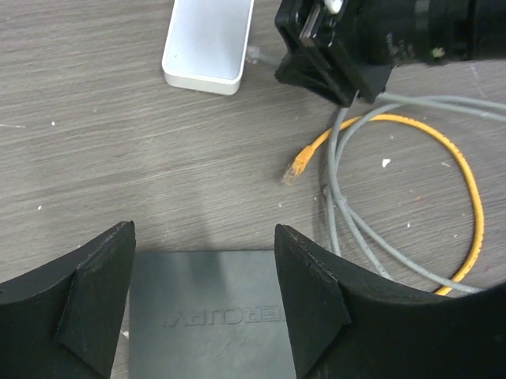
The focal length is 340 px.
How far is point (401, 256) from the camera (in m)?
0.307
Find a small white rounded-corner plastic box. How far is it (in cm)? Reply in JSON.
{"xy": [210, 23], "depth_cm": 29.7}
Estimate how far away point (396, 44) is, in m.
0.187
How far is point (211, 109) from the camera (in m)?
0.311
